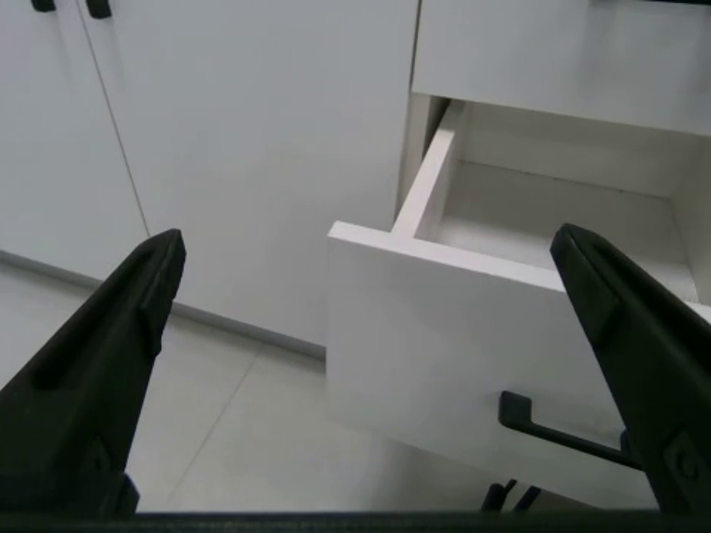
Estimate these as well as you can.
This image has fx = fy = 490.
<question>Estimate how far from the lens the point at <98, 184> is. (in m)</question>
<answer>Approximately 0.671m</answer>
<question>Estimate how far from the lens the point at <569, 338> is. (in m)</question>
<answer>Approximately 0.301m</answer>
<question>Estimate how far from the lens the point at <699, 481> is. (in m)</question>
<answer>Approximately 0.079m</answer>
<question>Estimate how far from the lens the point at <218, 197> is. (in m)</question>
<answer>Approximately 0.620m</answer>
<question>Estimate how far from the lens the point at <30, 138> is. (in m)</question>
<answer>Approximately 0.657m</answer>
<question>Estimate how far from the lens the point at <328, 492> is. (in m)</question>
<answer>Approximately 0.661m</answer>
